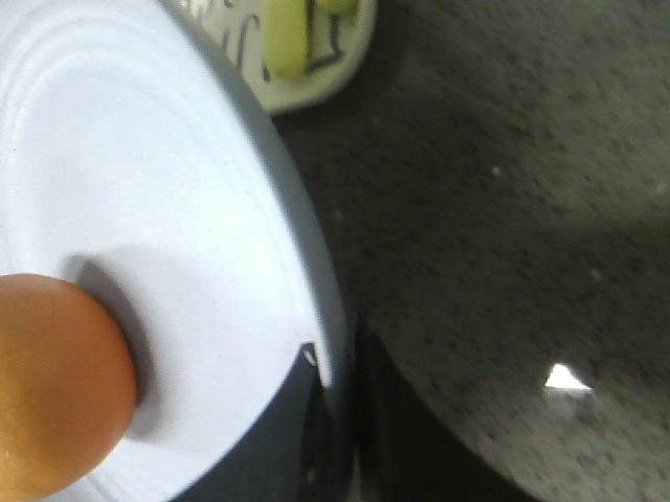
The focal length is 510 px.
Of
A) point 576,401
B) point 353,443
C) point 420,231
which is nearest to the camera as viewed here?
point 353,443

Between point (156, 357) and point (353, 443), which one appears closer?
point (353, 443)

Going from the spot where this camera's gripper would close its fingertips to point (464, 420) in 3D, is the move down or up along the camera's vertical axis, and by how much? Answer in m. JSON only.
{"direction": "down", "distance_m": 0.029}

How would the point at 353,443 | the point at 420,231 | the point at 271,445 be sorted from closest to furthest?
the point at 271,445 → the point at 353,443 → the point at 420,231

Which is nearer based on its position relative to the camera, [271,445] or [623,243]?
[271,445]

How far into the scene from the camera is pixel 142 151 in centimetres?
13.4

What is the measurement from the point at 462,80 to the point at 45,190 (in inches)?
5.69

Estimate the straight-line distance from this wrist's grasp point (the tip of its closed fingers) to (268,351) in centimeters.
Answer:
2.0

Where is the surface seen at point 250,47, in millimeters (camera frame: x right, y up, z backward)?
(-35, 83, -224)

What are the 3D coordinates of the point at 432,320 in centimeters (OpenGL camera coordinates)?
(3.5, -2.9, -18.0)

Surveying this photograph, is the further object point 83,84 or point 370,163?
point 370,163

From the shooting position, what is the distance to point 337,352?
92 mm

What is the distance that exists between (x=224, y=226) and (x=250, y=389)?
4.2 centimetres

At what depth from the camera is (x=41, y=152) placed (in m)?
0.168

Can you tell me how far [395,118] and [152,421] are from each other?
0.132m

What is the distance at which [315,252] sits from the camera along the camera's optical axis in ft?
0.289

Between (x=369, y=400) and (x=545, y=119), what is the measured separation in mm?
112

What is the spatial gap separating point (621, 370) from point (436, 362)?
5.6cm

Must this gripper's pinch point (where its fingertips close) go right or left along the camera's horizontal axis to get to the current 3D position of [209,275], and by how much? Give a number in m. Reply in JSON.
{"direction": "left", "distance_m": 0.034}

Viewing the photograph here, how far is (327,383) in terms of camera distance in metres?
0.092

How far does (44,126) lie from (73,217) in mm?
29

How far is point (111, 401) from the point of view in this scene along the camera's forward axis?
5.93 inches

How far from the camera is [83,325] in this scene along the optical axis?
0.496ft

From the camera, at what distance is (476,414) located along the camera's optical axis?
0.172 m

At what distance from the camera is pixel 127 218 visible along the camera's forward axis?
0.485ft

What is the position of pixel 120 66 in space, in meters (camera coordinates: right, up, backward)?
(-0.051, 0.042, -0.126)

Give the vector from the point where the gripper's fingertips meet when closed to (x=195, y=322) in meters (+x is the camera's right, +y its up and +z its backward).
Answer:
(-0.040, 0.009, -0.024)
